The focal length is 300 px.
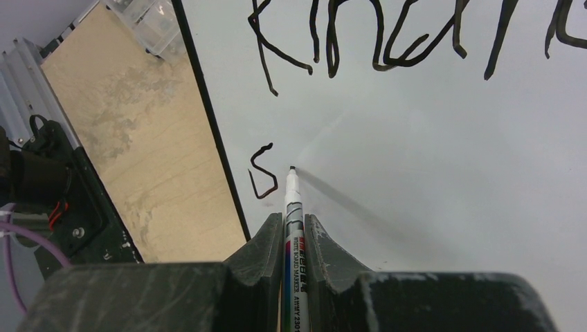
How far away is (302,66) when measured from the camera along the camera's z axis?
14.9 cm

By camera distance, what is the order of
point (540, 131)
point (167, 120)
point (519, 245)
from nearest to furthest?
point (540, 131) → point (519, 245) → point (167, 120)

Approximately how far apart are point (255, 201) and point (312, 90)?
10.3 centimetres

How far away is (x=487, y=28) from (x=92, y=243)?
0.449m

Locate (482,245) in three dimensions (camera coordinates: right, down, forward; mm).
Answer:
(112, 46, 181)

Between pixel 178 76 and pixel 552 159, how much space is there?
1.295 ft

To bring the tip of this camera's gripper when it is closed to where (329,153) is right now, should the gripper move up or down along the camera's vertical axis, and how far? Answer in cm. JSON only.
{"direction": "up", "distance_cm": 3.6}

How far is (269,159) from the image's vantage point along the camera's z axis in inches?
7.67

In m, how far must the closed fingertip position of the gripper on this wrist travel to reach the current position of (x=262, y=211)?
0.087

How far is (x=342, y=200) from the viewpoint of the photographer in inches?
7.73

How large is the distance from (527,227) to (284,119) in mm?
147

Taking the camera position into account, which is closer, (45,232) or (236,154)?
(236,154)

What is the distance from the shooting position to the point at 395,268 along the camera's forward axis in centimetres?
21.9

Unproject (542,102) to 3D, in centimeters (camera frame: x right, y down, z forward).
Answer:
(10.3, -2.9, 12.5)

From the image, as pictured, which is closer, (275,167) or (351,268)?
(351,268)

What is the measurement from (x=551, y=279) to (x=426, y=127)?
12.9 cm

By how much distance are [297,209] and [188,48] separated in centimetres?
10.6

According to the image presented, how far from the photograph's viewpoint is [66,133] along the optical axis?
431 millimetres

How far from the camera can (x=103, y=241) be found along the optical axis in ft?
1.222

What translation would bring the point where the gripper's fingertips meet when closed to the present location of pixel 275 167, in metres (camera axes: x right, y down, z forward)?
(-0.014, -0.028, 0.049)

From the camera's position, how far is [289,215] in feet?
0.472

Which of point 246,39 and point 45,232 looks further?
point 45,232

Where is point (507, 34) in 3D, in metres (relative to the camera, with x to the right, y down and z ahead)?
(0.081, -0.053, 0.115)

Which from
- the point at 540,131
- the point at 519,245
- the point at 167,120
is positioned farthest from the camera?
the point at 167,120

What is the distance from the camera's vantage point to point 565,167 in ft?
0.450

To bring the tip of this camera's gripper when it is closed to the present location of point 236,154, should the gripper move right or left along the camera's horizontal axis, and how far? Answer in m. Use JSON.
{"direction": "left", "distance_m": 0.040}

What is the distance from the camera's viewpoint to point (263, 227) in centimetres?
11.8
